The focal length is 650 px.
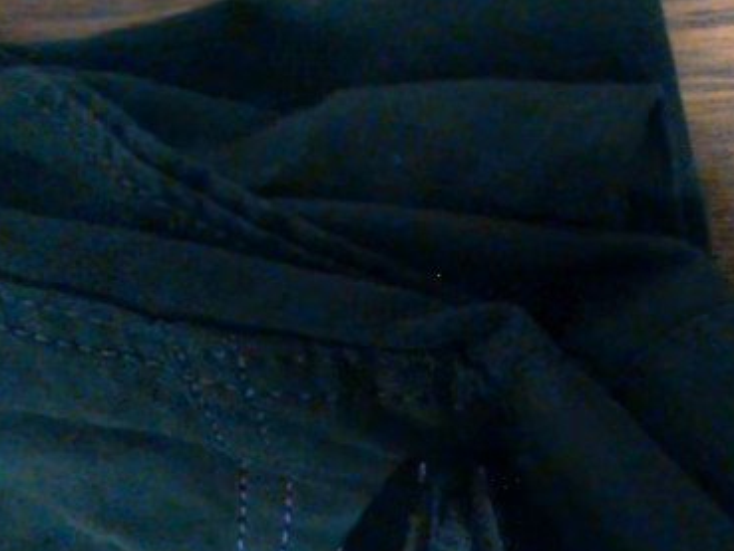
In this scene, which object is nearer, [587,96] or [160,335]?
[587,96]

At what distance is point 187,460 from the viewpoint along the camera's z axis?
12.8 cm

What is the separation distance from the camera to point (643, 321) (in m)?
0.085

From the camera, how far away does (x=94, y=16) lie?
0.126 metres

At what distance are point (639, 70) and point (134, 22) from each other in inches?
3.53

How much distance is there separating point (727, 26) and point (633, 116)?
0.018 meters

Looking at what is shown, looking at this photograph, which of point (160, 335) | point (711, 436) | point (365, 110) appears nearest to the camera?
point (711, 436)

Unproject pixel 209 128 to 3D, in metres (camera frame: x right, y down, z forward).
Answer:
(-0.026, -0.025, 0.114)

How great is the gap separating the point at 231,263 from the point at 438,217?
39mm

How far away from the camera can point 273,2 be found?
10.7cm

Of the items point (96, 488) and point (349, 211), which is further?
point (96, 488)

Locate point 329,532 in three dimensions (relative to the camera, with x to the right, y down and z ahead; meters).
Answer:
(-0.006, 0.047, 0.121)

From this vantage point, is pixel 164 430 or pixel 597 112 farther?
pixel 164 430

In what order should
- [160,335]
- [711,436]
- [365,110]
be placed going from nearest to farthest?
1. [711,436]
2. [365,110]
3. [160,335]

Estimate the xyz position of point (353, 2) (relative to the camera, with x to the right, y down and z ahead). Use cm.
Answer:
(-0.2, -4.3, 10.1)

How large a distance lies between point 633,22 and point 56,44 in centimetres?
10.7

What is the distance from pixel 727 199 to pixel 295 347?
7.2cm

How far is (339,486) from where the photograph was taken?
11.5cm

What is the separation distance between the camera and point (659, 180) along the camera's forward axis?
8.5 cm

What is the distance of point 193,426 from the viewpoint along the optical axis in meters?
0.124

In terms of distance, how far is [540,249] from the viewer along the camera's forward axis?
0.092 meters

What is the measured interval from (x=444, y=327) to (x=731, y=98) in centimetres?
5.2

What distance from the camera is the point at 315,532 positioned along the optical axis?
4.80 inches
